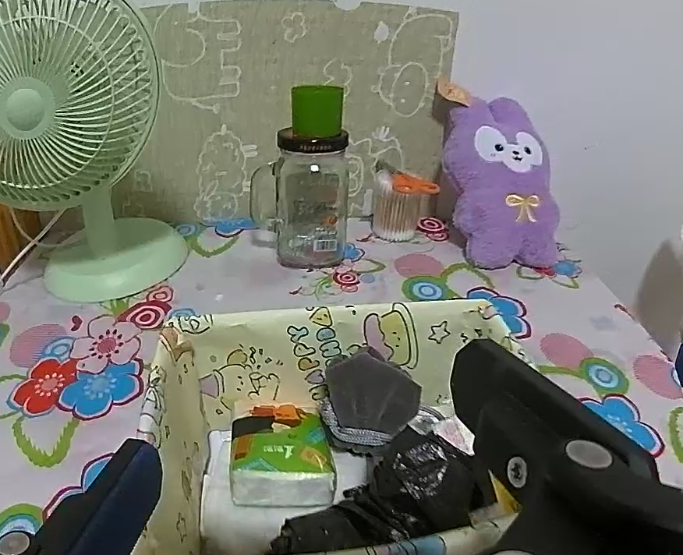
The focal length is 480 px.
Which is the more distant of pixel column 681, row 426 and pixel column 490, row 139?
Pixel column 490, row 139.
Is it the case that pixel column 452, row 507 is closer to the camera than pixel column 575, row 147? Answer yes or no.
Yes.
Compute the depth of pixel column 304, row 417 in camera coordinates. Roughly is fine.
Roughly 10 in.
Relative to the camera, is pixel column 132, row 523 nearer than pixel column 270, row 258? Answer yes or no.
Yes.
